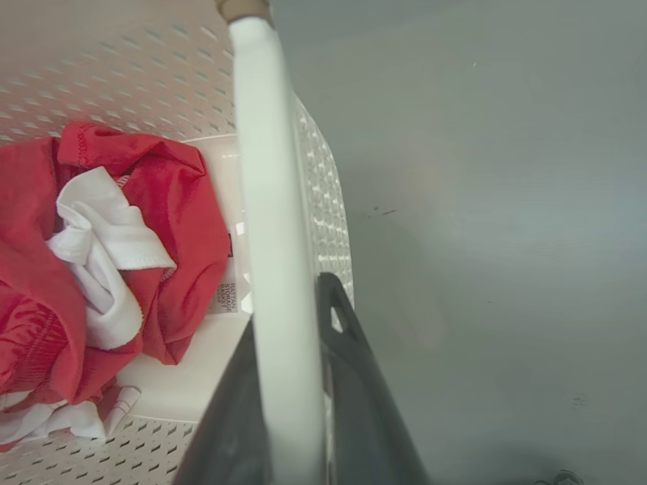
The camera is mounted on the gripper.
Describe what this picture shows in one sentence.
A cream perforated basket holding crumpled red and white cloth items sits on a plain grey surface, with a dark gripper and a pale, blurry bar in the foreground.

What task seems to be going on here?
Handling a laundry basket

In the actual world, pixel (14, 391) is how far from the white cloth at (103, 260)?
Around 77 mm.

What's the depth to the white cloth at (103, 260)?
Looks like 194 mm.

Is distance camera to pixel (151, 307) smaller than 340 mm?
yes

